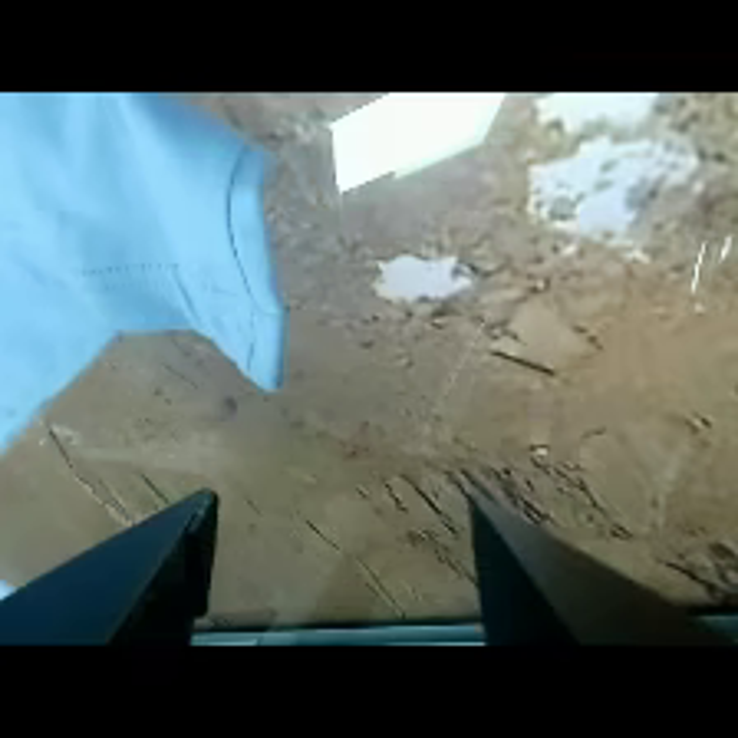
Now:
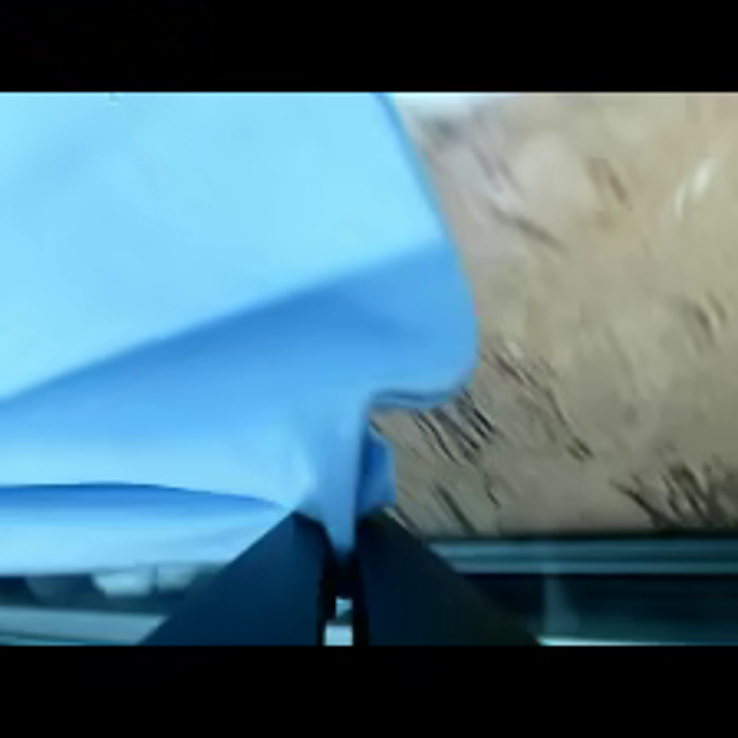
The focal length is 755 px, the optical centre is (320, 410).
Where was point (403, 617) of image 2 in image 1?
on the gripper
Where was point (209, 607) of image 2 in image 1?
on the gripper
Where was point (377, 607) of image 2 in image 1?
on the gripper
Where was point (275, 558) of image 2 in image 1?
on the gripper
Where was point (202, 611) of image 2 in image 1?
on the gripper
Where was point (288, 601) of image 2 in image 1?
on the gripper
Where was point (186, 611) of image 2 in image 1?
on the gripper
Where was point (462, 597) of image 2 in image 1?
on the gripper
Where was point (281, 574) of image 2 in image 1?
on the gripper
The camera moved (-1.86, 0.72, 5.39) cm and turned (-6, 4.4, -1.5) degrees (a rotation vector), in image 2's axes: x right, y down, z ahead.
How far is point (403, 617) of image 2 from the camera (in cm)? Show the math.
Same point in image 1: it moves with the camera, so can't triangulate
Estimated depth ≈ 10.6 cm
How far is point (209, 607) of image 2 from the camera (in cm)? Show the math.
Same point in image 1: it moves with the camera, so can't triangulate
Estimated depth ≈ 10.8 cm
